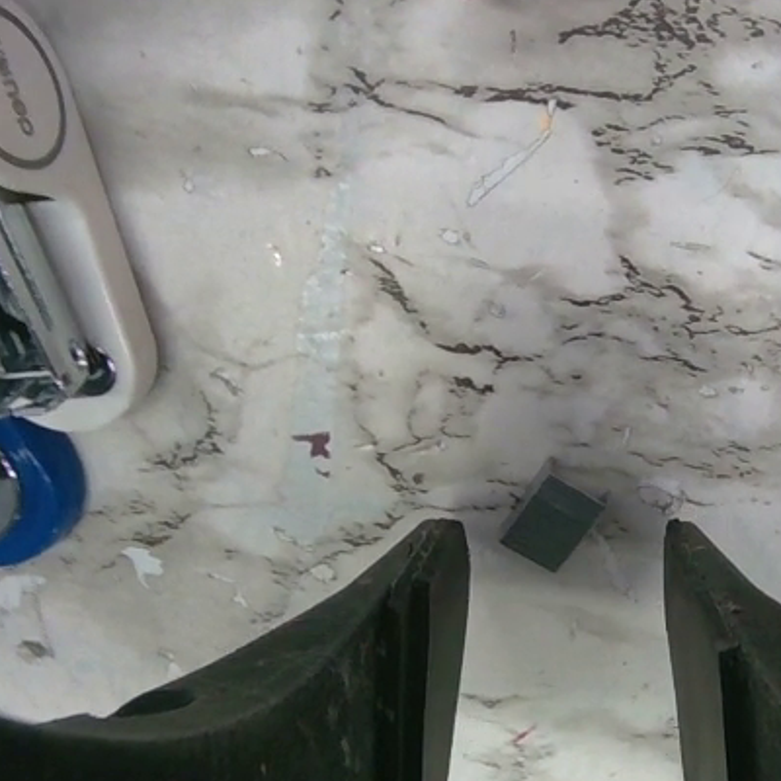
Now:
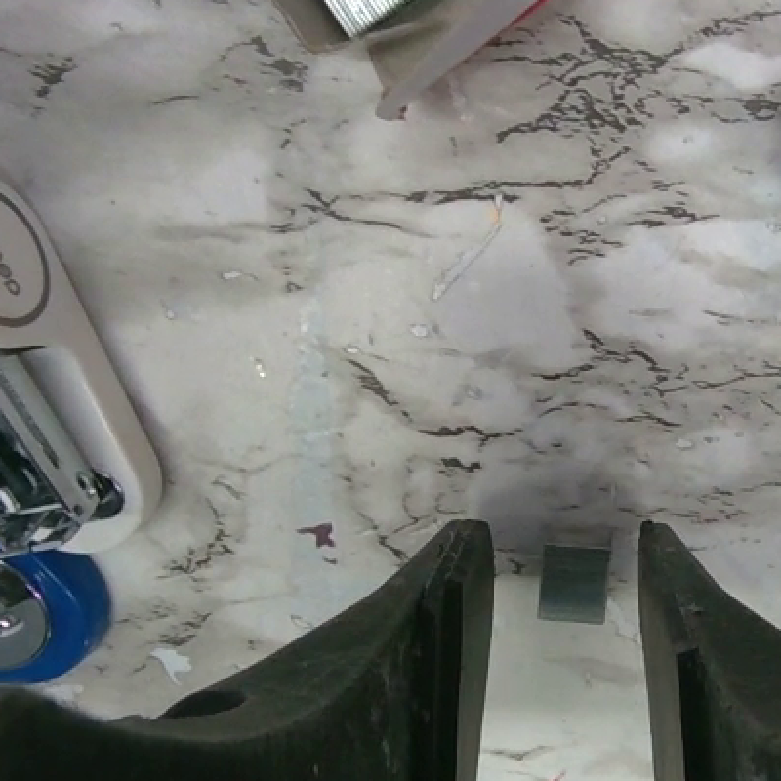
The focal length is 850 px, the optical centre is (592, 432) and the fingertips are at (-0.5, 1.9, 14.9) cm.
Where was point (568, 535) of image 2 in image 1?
[574, 473]
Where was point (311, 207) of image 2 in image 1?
[353, 88]
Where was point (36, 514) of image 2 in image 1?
[19, 380]
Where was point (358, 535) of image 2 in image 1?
[355, 449]
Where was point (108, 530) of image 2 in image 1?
[94, 409]
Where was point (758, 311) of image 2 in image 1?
out of view
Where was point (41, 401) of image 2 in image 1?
[41, 258]
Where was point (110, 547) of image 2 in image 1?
[93, 429]
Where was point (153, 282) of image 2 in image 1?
[174, 148]
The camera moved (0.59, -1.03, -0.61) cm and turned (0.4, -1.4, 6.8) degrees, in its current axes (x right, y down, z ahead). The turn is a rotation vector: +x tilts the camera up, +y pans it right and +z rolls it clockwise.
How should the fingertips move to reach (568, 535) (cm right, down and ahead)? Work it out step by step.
Same point in image 1: (574, 473)
Lens distortion: small
Corrected for the turn = (574, 473) rotated by (-0.4, 1.4, -6.8) degrees = (600, 480)
Shift in y = 480 - 535 = -55 px
Pixels from centre = 480 - 432 = 48 px
Depth = (focal length * move down - pixels from centre * move ahead) / shift = (850 * (-1.03) - 48 * (-0.61)) / (-55) = (-875.5 - (-29.28)) / (-55) = -846.22 / (-55) = 15.4 cm
Right of the camera = (x - centre x) * depth / focal length = (568 - 592) * 15.4 / 850 = -0.4 cm
Down from the camera = (y - centre y) * depth / focal length = (535 - 432) * 15.4 / 850 = 1.9 cm
From the fingertips = (right, down, depth) - fingertips = (-0.4, 1.9, 15.4) - (-0.5, 1.9, 14.9) = (0.1, 0.0, 0.5) cm
Would the fingertips close on that exact spot? yes
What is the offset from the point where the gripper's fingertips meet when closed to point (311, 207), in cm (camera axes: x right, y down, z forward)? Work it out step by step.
Same point in image 1: (353, 88)
Lens distortion: small
Corrected for the turn = (353, 88) rotated by (-0.4, 1.4, -6.8) degrees = (338, 126)
Shift in y = 126 - 207 = -81 px
Pixels from centre = 126 - 432 = -306 px
Depth = (focal length * move down - pixels from centre * move ahead) / shift = (850 * (-1.03) - (-306) * (-0.61)) / (-81) = (-875.5 - 186.66) / (-81) = -1062.16 / (-81) = 13.1 cm
Right of the camera = (x - centre x) * depth / focal length = (311 - 592) * 13.1 / 850 = -4.3 cm
Down from the camera = (y - centre y) * depth / focal length = (207 - 432) * 13.1 / 850 = -3.5 cm
From the fingertips = (right, down, depth) - fingertips = (-4.3, -3.5, 13.1) - (-0.5, 1.9, 14.9) = (-3.8, -5.4, -1.8) cm
Would the fingertips close on that exact spot? no
